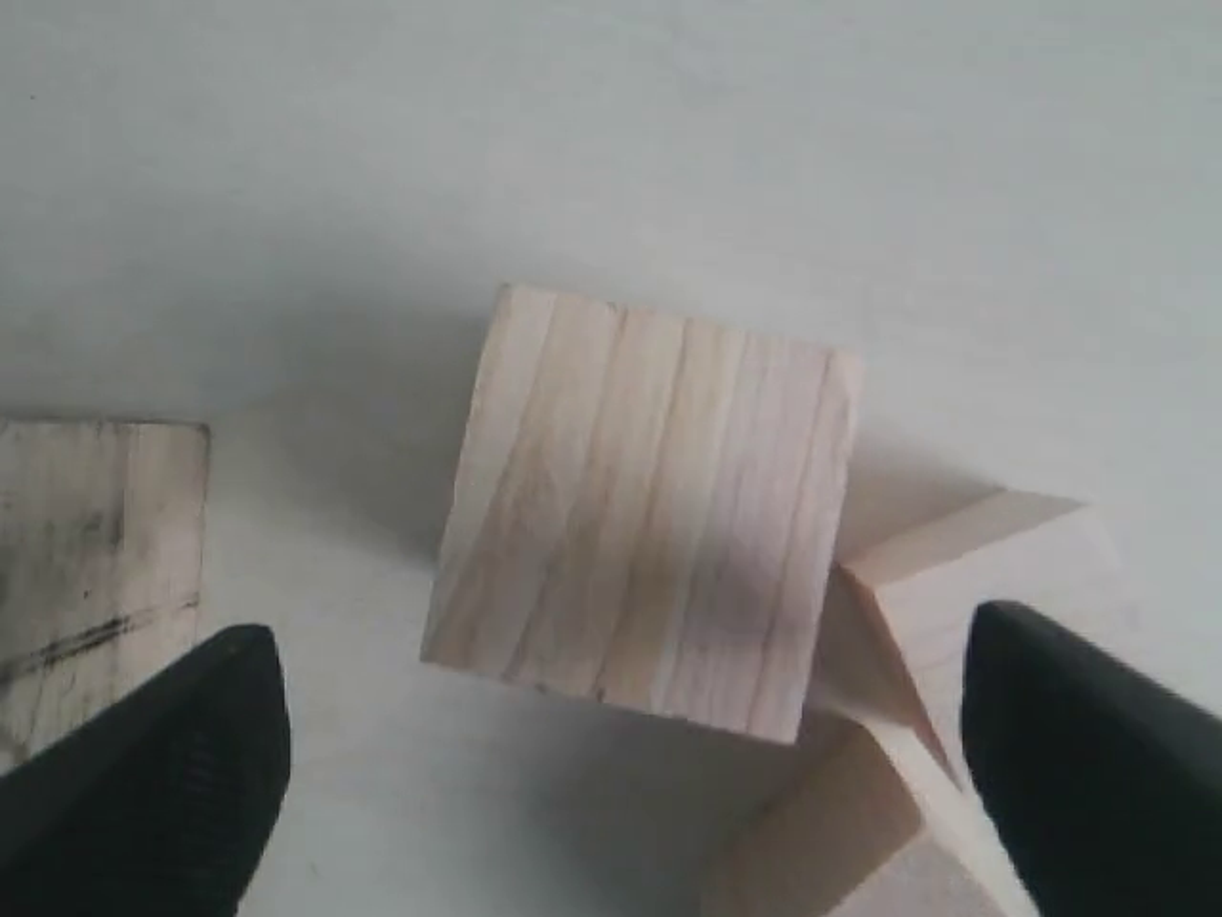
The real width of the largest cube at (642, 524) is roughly 5.8 centimetres.
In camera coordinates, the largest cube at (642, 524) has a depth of 14.2 centimetres.
